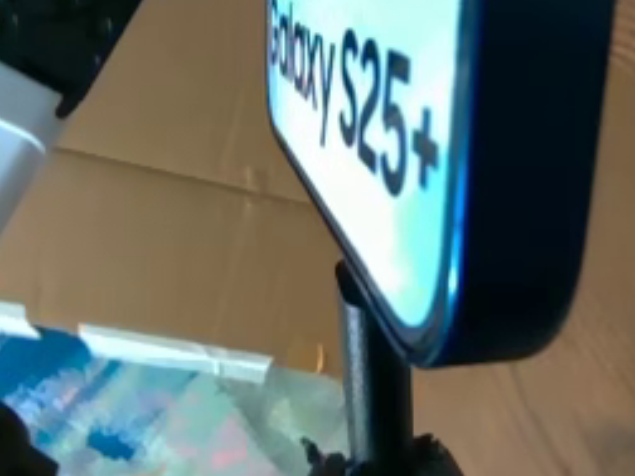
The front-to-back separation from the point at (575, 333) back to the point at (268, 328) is 44 cm.
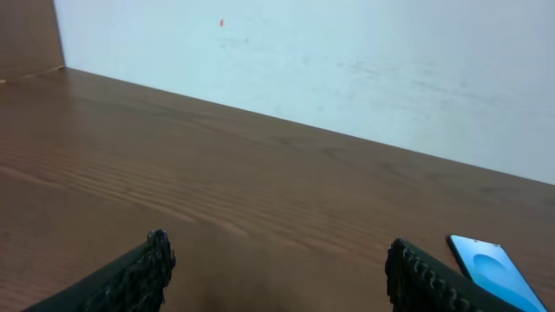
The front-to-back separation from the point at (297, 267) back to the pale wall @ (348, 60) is 25 cm.
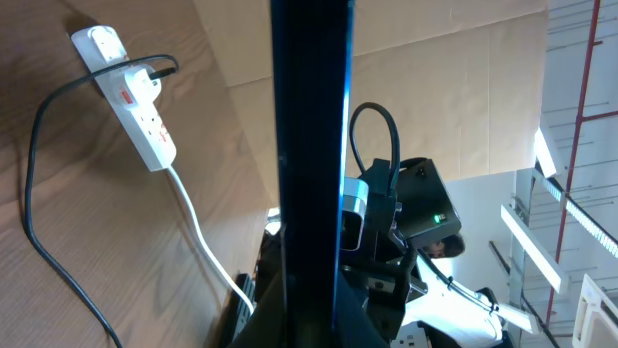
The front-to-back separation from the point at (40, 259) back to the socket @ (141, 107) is 15 cm.
